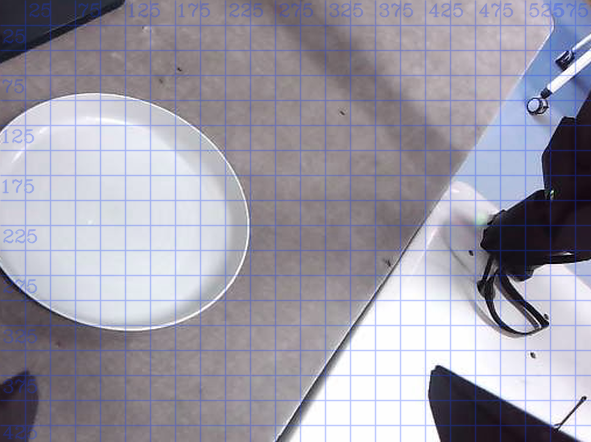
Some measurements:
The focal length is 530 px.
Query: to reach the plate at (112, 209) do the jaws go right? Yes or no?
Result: No.
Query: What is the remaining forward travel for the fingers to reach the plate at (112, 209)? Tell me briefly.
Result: I'd say 262mm.
